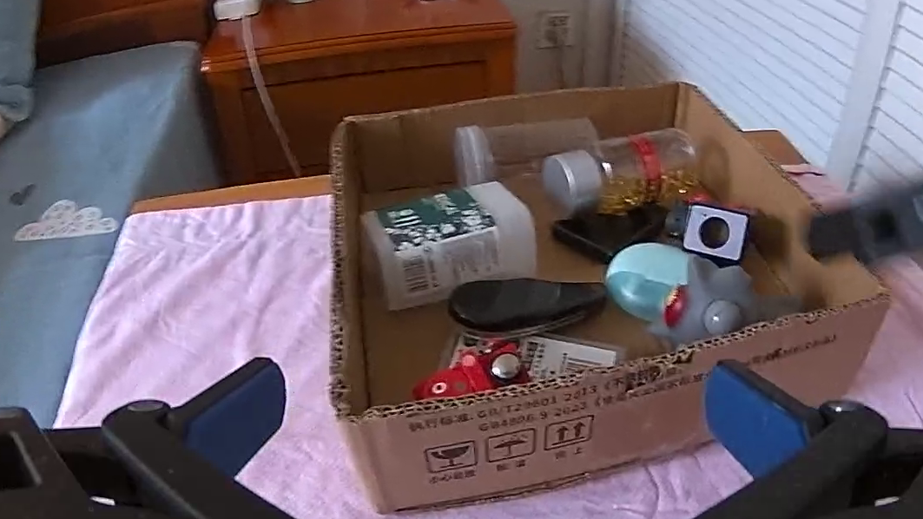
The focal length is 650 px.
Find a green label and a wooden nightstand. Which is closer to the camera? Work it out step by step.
Green label: at (447, 241), depth ≈ 32.5 cm
Wooden nightstand: at (365, 63), depth ≈ 92.3 cm
Depths: 32.5 < 92.3
Closer to the camera: green label
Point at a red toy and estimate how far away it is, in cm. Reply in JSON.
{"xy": [473, 371], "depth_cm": 24.5}
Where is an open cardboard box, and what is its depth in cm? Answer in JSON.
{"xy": [590, 428], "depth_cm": 25.2}
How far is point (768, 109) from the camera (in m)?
0.90
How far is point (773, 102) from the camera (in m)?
0.88
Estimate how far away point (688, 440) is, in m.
0.28
